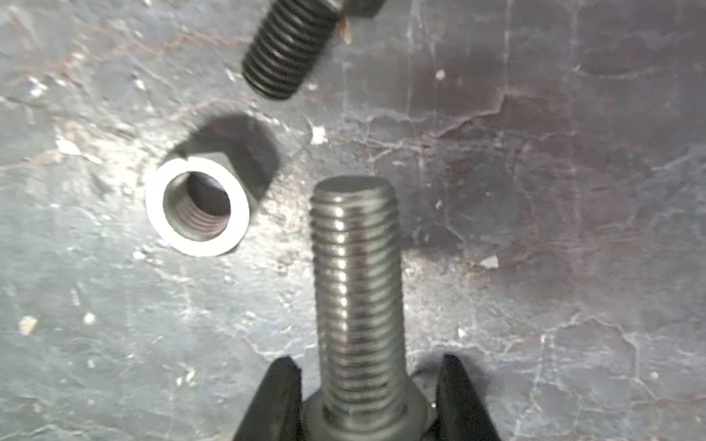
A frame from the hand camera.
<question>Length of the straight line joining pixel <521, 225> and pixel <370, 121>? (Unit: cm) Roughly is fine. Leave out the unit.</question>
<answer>4</answer>
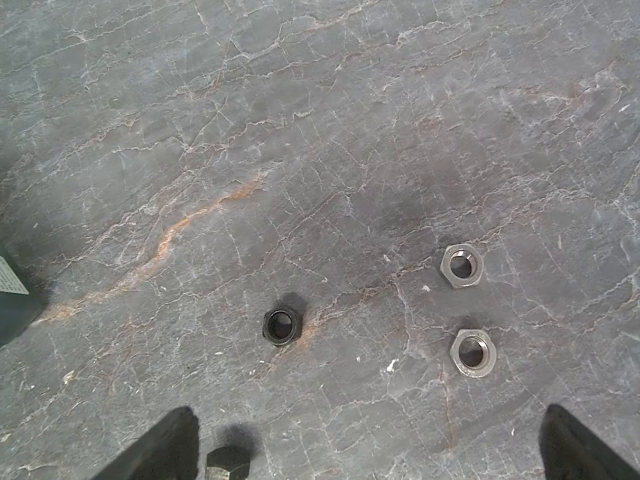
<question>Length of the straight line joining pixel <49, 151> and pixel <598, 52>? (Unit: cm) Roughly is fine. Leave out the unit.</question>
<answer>41</answer>
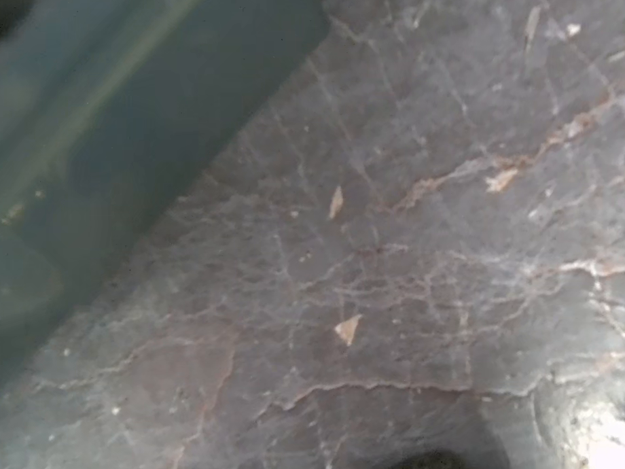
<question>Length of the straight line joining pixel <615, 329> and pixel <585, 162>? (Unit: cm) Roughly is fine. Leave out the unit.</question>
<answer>3</answer>
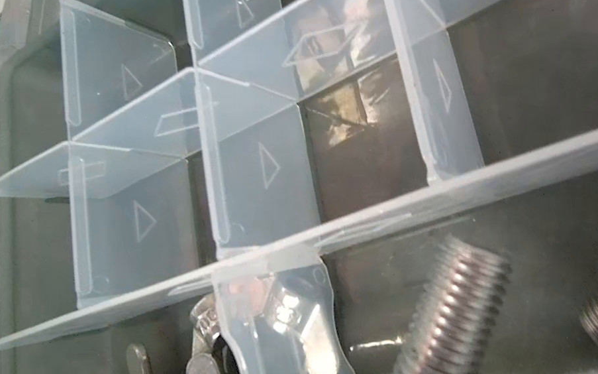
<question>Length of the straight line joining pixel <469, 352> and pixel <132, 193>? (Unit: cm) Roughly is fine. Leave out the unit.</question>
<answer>17</answer>
